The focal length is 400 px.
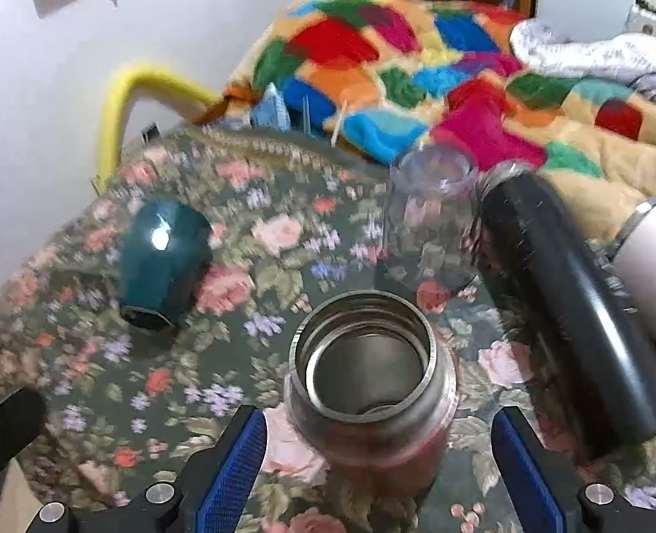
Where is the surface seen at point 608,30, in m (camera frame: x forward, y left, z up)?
(1.304, -1.262, 1.191)

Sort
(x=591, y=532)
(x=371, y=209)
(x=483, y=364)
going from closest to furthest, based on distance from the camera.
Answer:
(x=591, y=532) → (x=483, y=364) → (x=371, y=209)

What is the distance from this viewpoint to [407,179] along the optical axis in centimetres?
23.3

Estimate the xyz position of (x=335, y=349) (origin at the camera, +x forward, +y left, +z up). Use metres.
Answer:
(0.126, -0.002, -0.027)

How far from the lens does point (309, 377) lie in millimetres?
122

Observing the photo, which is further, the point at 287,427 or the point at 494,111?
the point at 494,111

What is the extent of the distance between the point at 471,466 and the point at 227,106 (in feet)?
2.842

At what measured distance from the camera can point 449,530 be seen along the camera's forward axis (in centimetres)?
17.1

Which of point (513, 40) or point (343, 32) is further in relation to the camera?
point (513, 40)

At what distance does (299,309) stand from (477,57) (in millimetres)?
711

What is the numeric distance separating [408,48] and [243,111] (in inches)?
14.36

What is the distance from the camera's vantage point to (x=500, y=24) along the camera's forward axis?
0.791 m

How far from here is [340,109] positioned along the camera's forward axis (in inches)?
23.64

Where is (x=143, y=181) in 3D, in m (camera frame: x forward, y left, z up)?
(0.561, 0.284, 0.136)

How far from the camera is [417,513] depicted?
181 millimetres

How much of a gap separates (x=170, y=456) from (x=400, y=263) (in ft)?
0.672

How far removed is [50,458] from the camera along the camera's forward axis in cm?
28.0

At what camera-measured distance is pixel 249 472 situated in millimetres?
99

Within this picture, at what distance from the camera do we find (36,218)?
1004 mm

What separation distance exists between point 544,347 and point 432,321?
0.255ft

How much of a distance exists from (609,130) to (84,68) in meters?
1.378

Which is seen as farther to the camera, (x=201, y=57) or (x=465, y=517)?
(x=201, y=57)

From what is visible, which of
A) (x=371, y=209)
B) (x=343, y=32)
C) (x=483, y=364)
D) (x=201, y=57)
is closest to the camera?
(x=483, y=364)
